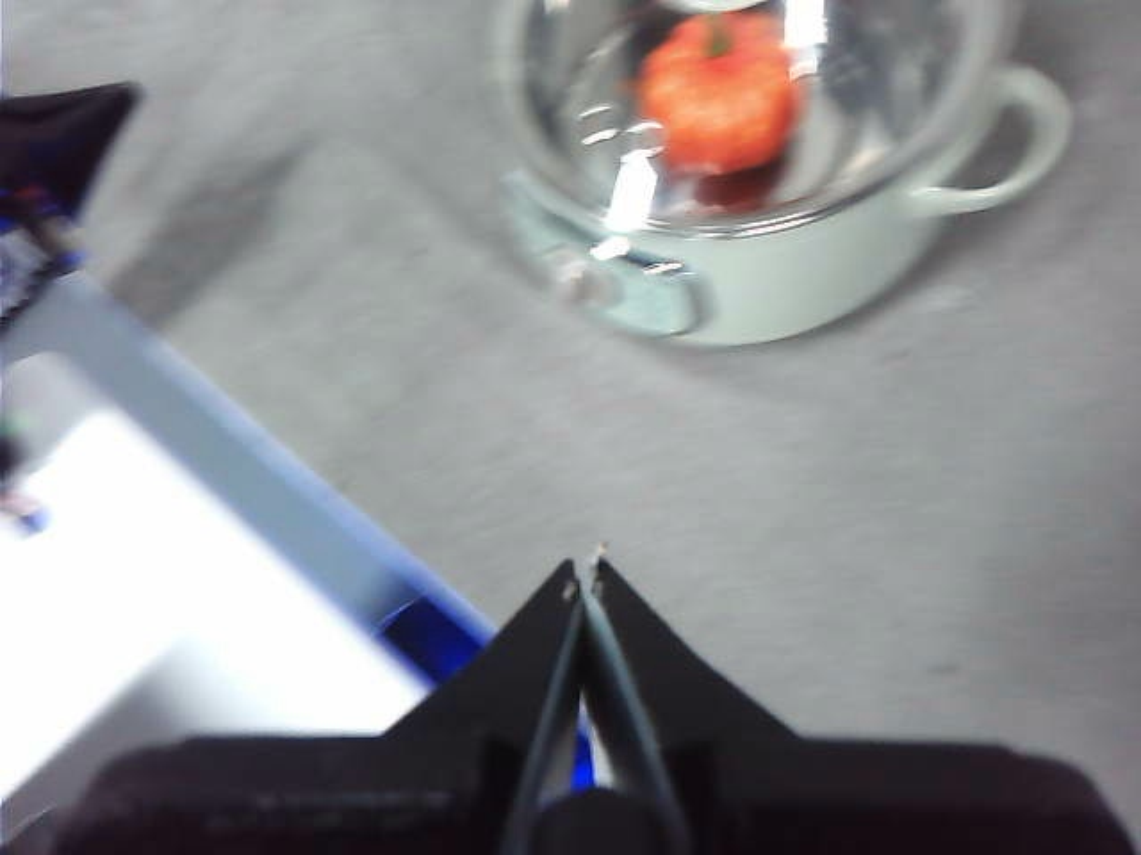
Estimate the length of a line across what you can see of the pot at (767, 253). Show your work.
Actual span ~ 22.9 cm
Opposite edges: (516, 172), (1047, 172)
Span in the image = 1047 - 516 = 531 px
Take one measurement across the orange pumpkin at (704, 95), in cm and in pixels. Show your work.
Actual span ~ 7.5 cm
Opposite edges: (641, 109), (790, 78)
Span in the image = sqrt((790 - 641)**2 + (109 - 78)**2) = 152 px
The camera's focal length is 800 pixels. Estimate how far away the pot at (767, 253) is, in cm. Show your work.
Distance = focal length * actual span / span in the image = 800 * 22.9 / 531 = 34.5 cm
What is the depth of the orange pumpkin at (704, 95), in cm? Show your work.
Distance = focal length * actual span / span in the image = 800 * 7.5 / 152 = 39.5 cm
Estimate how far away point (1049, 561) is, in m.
0.40
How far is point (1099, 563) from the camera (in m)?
0.39
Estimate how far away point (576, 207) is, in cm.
35.6
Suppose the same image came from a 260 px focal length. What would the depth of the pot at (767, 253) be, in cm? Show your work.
Distance = focal length * actual span / span in the image = 260 * 22.9 / 531 = 11.2 cm
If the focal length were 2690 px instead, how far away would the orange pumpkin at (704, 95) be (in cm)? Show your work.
Distance = focal length * actual span / span in the image = 2690 * 7.5 / 152 = 132.7 cm
